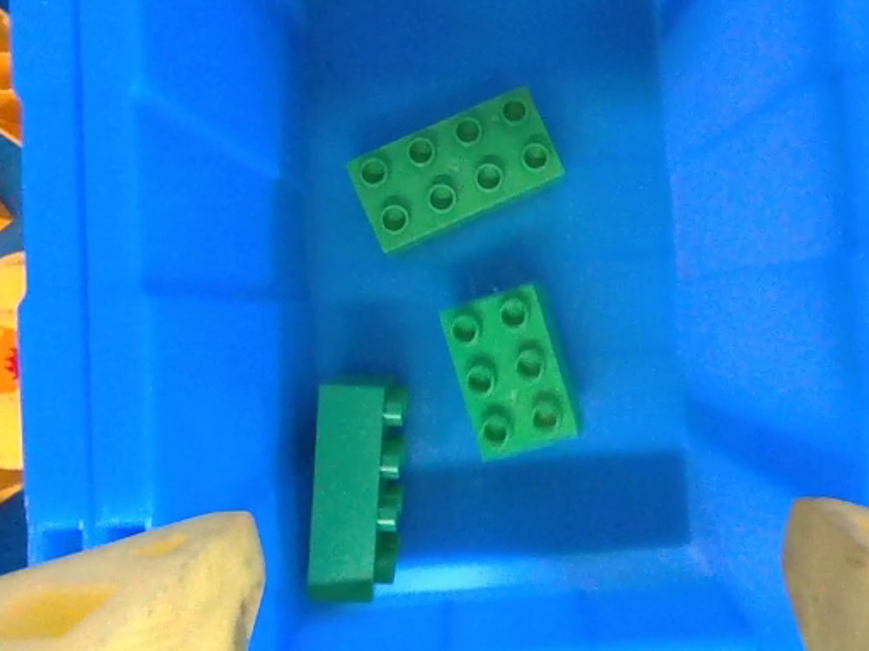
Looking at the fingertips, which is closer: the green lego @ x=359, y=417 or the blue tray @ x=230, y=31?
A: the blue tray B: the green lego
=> B: the green lego
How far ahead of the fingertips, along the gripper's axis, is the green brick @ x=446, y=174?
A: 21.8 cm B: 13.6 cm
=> B: 13.6 cm
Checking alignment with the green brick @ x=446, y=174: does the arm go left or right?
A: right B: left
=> B: left
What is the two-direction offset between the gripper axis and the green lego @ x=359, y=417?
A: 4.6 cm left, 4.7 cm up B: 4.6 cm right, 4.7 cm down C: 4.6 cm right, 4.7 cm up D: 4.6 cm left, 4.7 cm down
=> D: 4.6 cm left, 4.7 cm down
